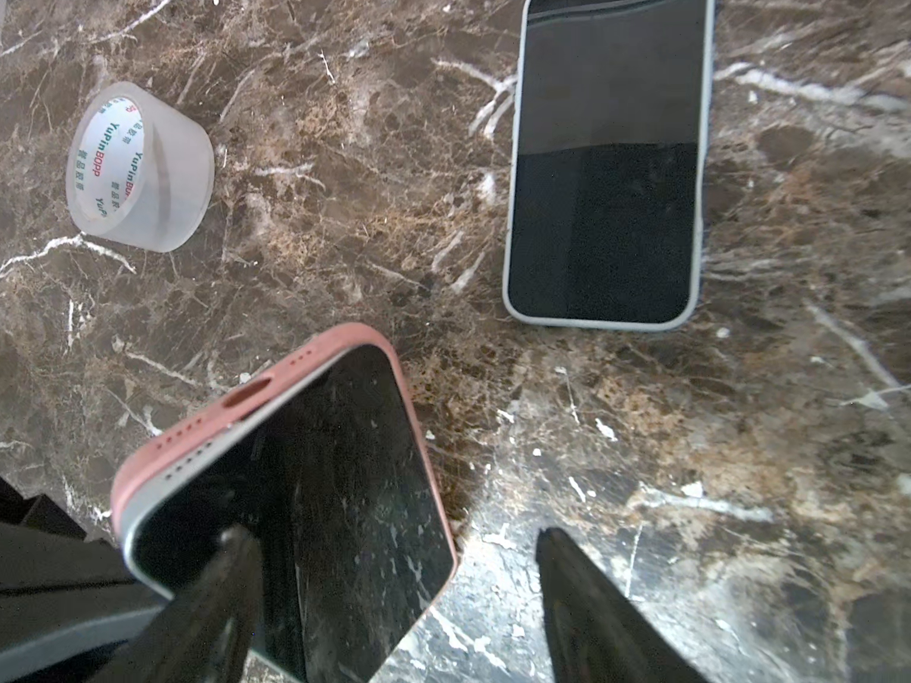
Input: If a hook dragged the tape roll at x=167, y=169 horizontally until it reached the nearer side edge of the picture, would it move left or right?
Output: left
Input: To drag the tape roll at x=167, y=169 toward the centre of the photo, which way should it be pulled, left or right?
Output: right
